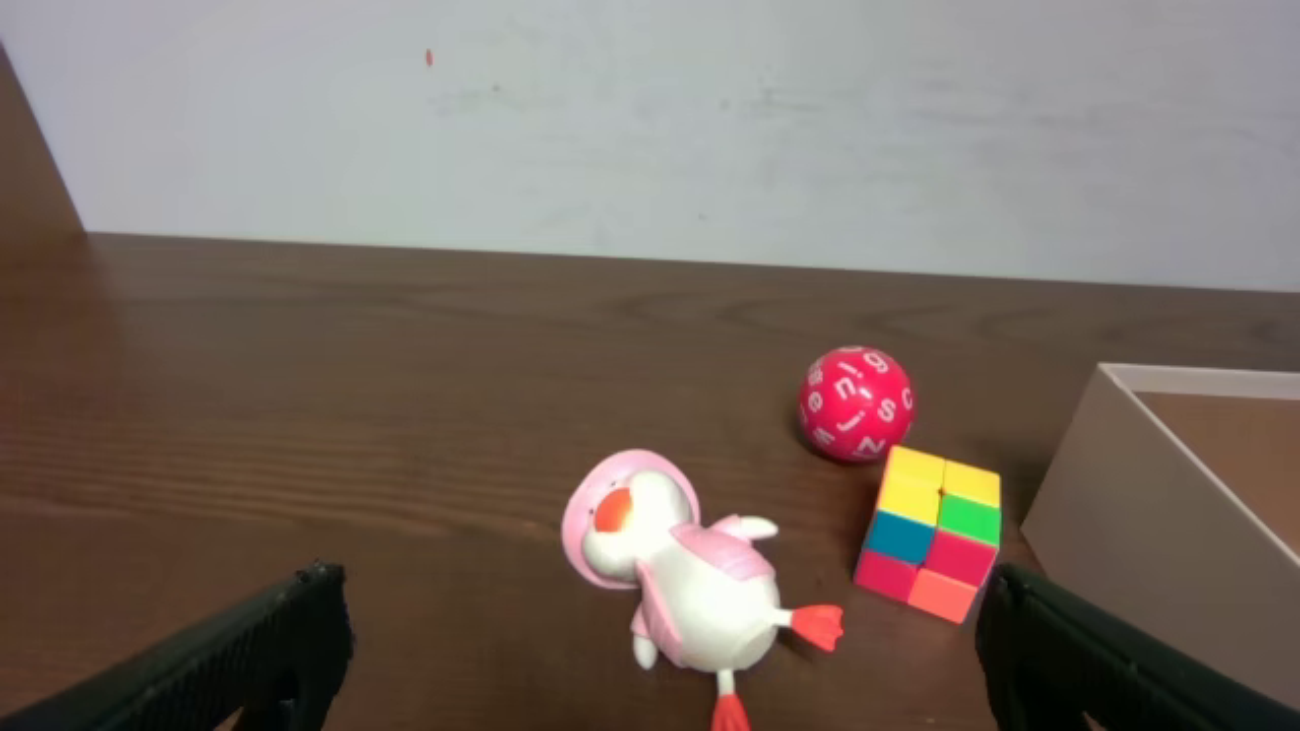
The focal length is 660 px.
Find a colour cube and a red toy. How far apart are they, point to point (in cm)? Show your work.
Colour cube: at (927, 557), depth ≈ 27.8 cm
Red toy: at (856, 394), depth ≈ 34.5 cm
Offset across the image ≈ 6.7 cm
Depth offset = 34.5 - 27.8 = 6.7 cm
Straight-line distance = √(offset across the image² + depth offset²) = √(6.7² + 6.7²) = 9.5 cm
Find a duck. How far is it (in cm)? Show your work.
Pixel: (711, 618)
Opposite edges: (591, 470), (762, 655)
Apparent span = √((762 - 591)² + (655 - 470)²) = 252 px
Actual span ≈ 10.1 cm
Depth = focal length · actual span / apparent span = 660 · 10.1 / 252 = 26.5 cm
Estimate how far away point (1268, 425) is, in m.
0.289
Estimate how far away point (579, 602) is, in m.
0.291
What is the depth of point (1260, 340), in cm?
53.2
